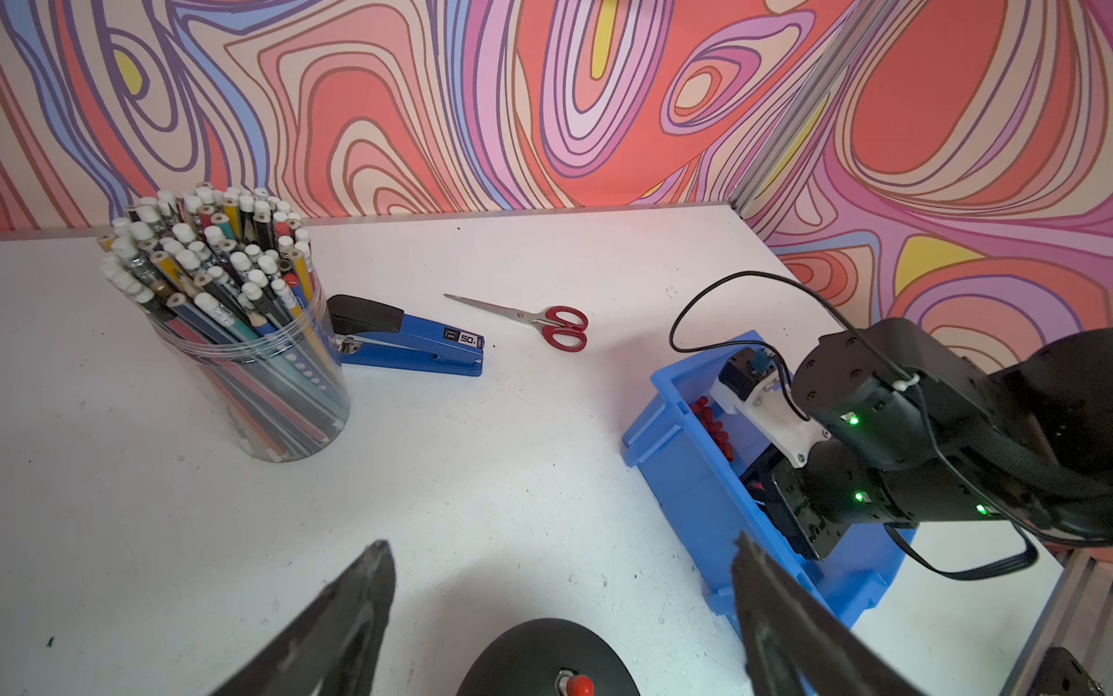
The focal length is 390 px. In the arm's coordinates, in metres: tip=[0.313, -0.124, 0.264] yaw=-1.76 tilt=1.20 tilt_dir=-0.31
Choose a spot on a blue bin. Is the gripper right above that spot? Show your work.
Blue bin: at (709, 508)
Spot straight below the gripper: (454, 654)
Error right in the image ≈ 0.194 m
Error up in the image ≈ 0.093 m
Image right, in the arm's axes = (cos(yaw), sin(yaw)) = (cos(-1.76), sin(-1.76)) = (-0.188, -0.982)
Image up, in the arm's axes = (-sin(yaw), cos(yaw)) = (0.982, -0.188)
Move = error right · image right + error up · image up = 0.194 · (-0.188, -0.982) + 0.093 · (0.982, -0.188) = (0.055, -0.208) m
Target = tip + move = (0.313, -0.124) + (0.055, -0.208) = (0.368, -0.332) m
Distance to move = √(0.055² + (-0.208)²) = 0.215 m
Lined up (within 0.02 m)? 0.215 ≥ 0.02, so no
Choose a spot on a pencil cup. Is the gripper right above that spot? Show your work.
Pencil cup: at (272, 380)
Spot straight below the gripper: (454, 654)
Error right in the image ≈ -0.145 m
Error up in the image ≈ 0.121 m
Image right, in the arm's axes = (cos(yaw), sin(yaw)) = (cos(-1.76), sin(-1.76)) = (-0.188, -0.982)
Image up, in the arm's axes = (-sin(yaw), cos(yaw)) = (0.982, -0.188)
Move = error right · image right + error up · image up = -0.145 · (-0.188, -0.982) + 0.121 · (0.982, -0.188) = (0.146, 0.120) m
Target = tip + move = (0.313, -0.124) + (0.146, 0.120) = (0.459, -0.004) m
Distance to move = √(0.146² + 0.120²) = 0.189 m
Lined up (within 0.02 m)? 0.189 ≥ 0.02, so no
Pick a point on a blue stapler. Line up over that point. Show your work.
Blue stapler: at (384, 337)
Spot straight below the gripper: (454, 654)
Error right in the image ≈ -0.106 m
Error up in the image ≈ 0.218 m
Image right, in the arm's axes = (cos(yaw), sin(yaw)) = (cos(-1.76), sin(-1.76)) = (-0.188, -0.982)
Image up, in the arm's axes = (-sin(yaw), cos(yaw)) = (0.982, -0.188)
Move = error right · image right + error up · image up = -0.106 · (-0.188, -0.982) + 0.218 · (0.982, -0.188) = (0.234, 0.063) m
Target = tip + move = (0.313, -0.124) + (0.234, 0.063) = (0.547, -0.061) m
Distance to move = √(0.234² + 0.063²) = 0.242 m
Lined up already (within 0.02 m)? 0.242 ≥ 0.02, so no
